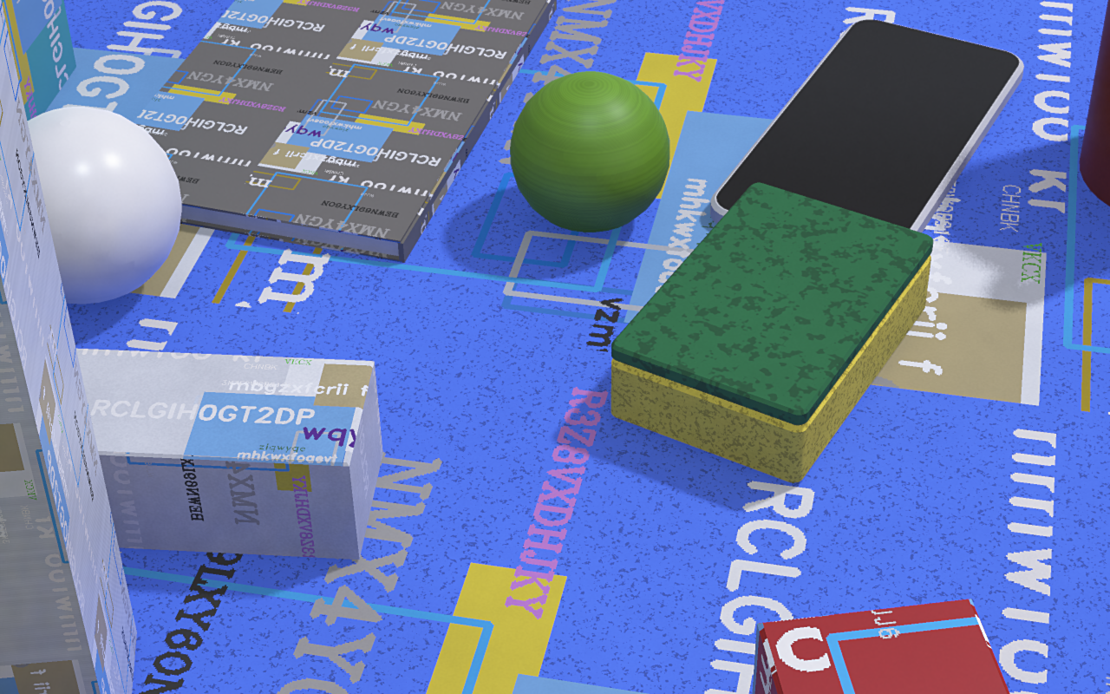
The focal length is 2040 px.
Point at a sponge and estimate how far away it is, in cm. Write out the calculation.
Location: (771, 330)
Opposite edges: (683, 262), (864, 392)
Size in pixels = sqrt((864 - 683)^2 + (392 - 262)^2) = 223 px
Actual size: about 7.2 cm
Distance from the camera = focal length * actual size / size in pixels = 2040 * 7.2 / 223 = 65.9 cm
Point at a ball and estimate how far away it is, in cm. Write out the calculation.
Location: (590, 152)
Opposite edges: (590, 71), (590, 232)
Size in pixels = 232 - 71 = 161 px
Actual size: about 5.6 cm
Distance from the camera = focal length * actual size / size in pixels = 2040 * 5.6 / 161 = 71.0 cm
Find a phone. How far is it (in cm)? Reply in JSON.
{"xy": [881, 124], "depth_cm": 76.8}
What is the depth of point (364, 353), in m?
0.681
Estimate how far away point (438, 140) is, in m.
0.762
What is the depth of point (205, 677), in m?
0.572
